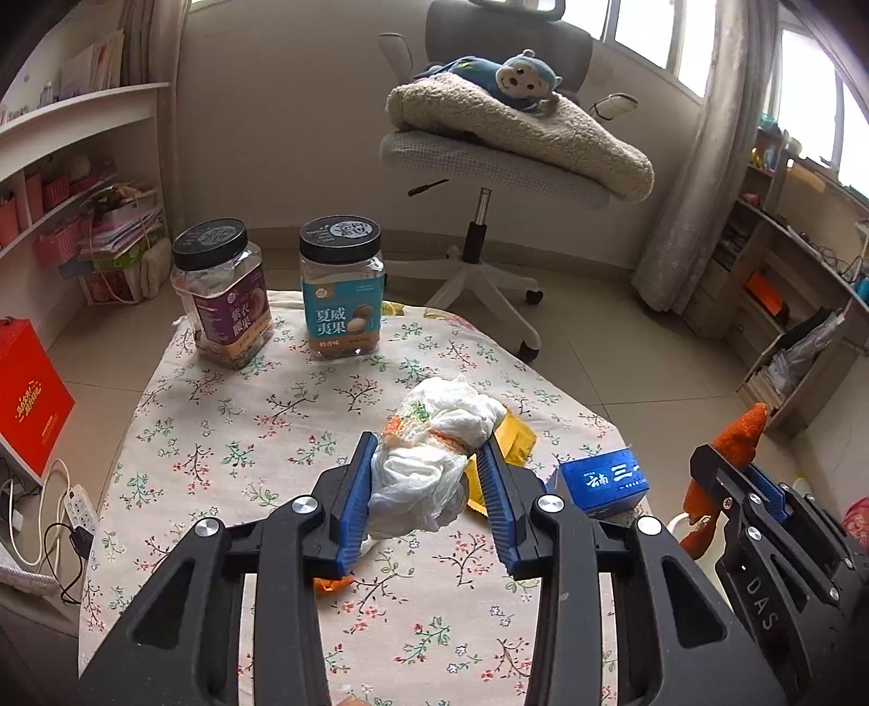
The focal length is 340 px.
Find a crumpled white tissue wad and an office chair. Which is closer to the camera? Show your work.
Crumpled white tissue wad: at (435, 460), depth ≈ 9.6 cm
Office chair: at (489, 164), depth ≈ 51.7 cm
Depths: 9.6 < 51.7
Closer to the camera: crumpled white tissue wad
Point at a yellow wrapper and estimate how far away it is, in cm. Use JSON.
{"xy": [515, 441], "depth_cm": 34.5}
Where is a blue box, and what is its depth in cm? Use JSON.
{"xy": [606, 480], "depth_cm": 29.1}
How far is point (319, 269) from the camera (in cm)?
33.0
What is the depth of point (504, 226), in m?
1.251
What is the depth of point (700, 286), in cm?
117.6
